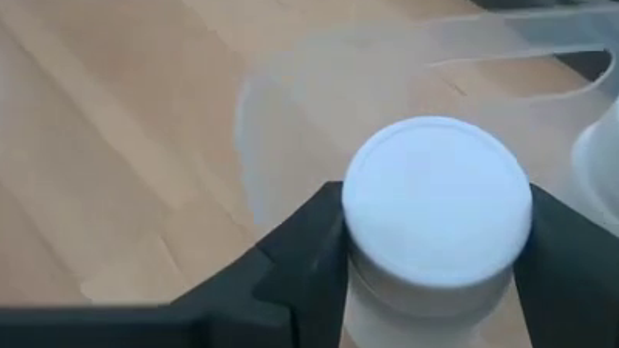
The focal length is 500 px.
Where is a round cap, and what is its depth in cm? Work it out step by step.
Pixel: (437, 194)
Endpoints: (342, 195), (530, 209)
Size in the image = √((530 - 342)² + (209 - 195)²) = 189 px
Physical size ≈ 3.4 cm
Depth = focal length · physical size / size in the image = 500 · 3.4 / 189 = 9.0 cm
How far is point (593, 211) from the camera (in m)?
0.115
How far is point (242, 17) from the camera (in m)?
0.219
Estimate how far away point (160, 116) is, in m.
0.187
